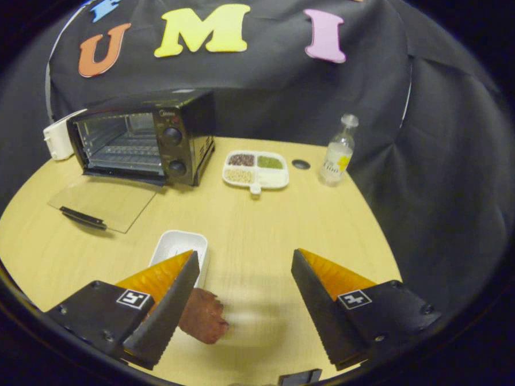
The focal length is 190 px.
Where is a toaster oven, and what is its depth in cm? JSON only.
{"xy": [142, 136], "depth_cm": 51.7}
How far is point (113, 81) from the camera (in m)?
0.506
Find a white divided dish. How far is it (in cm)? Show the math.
Position in the image: (257, 178)
Opposite edges: (222, 170), (288, 174)
Apparent span = √((288 − 222)² + (174 − 170)²) = 66 px
Actual span ≈ 16.0 cm
Depth = focal length × actual span ÷ apparent span = 190 × 16.0 ÷ 66 = 46.1 cm
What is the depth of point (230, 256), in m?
0.265
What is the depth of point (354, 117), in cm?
34.4
